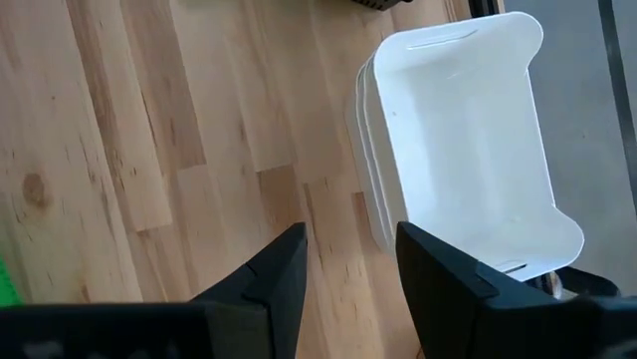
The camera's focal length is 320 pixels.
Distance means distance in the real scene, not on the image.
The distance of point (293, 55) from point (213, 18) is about 8 centimetres.
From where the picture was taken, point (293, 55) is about 33 centimetres away.
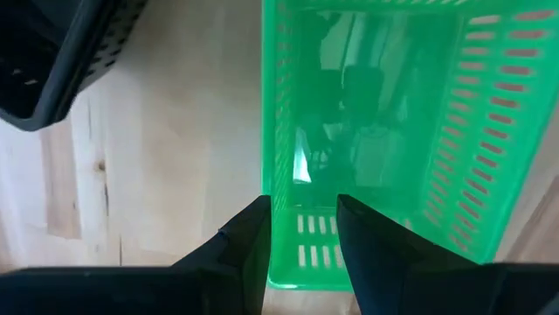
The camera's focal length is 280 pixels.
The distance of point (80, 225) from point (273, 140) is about 18 centimetres.
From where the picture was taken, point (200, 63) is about 16 centimetres away.
